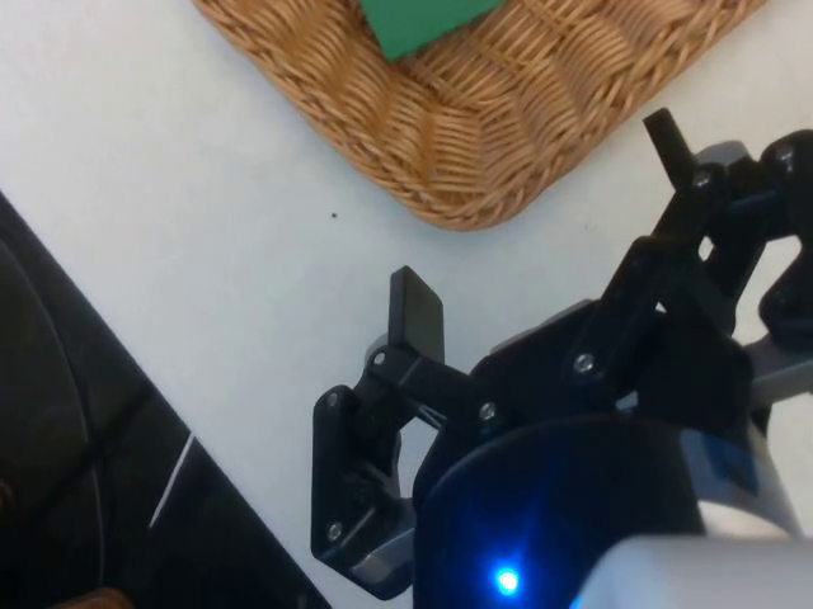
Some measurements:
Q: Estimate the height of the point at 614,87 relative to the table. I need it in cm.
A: 6.0 cm.
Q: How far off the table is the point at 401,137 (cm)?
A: 4.3 cm.
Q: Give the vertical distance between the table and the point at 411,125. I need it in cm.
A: 3.3 cm.
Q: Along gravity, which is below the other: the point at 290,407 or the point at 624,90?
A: The point at 290,407.
